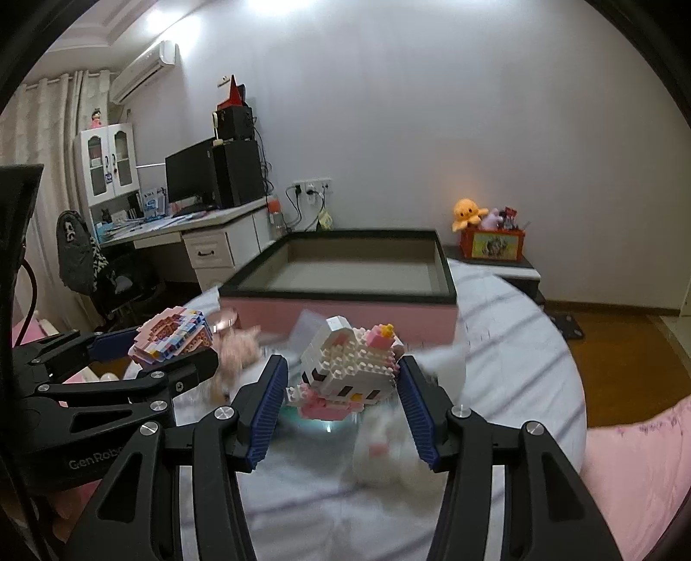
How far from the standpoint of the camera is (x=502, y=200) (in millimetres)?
1193

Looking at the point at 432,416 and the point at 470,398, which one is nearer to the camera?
the point at 432,416

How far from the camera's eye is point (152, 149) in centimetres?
156.0

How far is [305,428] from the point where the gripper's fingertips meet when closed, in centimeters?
7.6

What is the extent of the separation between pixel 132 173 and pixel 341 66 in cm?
195.2

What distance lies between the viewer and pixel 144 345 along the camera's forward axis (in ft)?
0.421

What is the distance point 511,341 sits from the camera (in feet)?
0.800

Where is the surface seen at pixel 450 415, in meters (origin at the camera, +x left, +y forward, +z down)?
(-0.034, 0.071, 0.037)

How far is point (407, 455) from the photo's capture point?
0.440 ft

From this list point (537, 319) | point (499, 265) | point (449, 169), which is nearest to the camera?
point (537, 319)

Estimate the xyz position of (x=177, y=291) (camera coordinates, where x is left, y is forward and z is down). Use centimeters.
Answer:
(146.8, 209.1, -3.3)

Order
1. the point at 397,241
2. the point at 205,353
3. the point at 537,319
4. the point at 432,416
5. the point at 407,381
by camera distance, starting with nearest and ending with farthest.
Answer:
1. the point at 432,416
2. the point at 407,381
3. the point at 205,353
4. the point at 537,319
5. the point at 397,241

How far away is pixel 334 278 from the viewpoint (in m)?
0.416

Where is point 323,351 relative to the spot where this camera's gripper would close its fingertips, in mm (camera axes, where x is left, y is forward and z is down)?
(8, -23, -14)

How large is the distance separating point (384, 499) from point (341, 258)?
403 millimetres

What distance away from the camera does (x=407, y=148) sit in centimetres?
121.2

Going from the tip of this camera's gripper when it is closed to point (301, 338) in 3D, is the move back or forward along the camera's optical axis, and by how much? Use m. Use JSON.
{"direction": "forward", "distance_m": 0.057}

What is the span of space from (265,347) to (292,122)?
1.455 meters

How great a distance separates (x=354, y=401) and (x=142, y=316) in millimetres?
2202

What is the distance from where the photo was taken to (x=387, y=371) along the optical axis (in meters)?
0.105

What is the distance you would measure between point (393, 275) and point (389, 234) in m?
0.085

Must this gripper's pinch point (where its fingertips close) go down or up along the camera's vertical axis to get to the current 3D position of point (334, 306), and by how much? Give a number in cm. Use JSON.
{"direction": "up", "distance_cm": 2.5}

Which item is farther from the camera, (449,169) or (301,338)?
(449,169)

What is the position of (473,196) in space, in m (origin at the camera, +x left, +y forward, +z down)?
(-0.716, 1.238, -0.533)

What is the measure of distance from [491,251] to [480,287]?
989 mm

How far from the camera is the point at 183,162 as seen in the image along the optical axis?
138.0 cm

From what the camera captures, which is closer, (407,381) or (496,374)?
(407,381)
